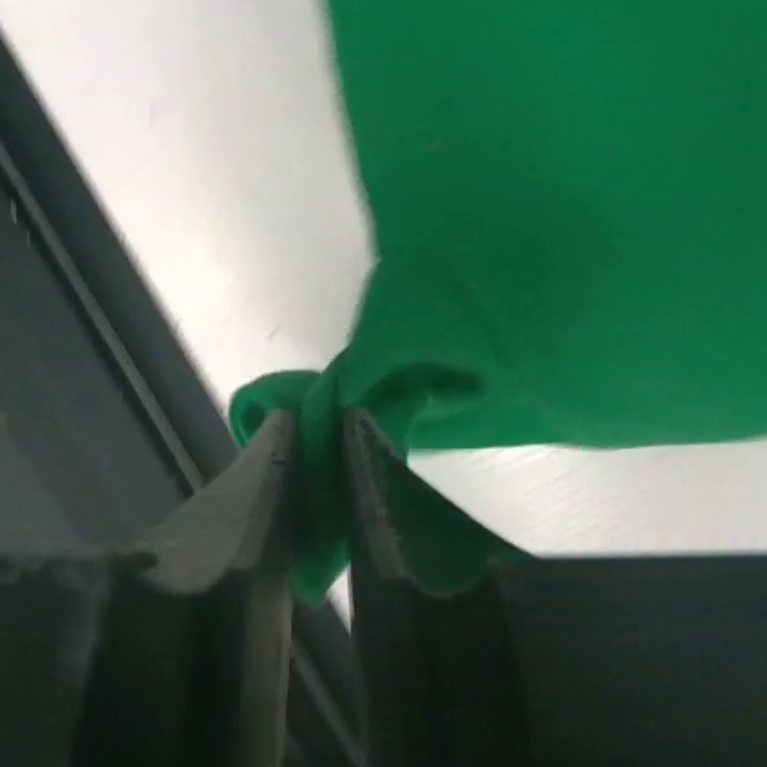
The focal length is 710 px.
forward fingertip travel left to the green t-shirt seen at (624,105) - 17.0 centimeters
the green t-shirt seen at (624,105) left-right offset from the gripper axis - right: 12.1 centimeters
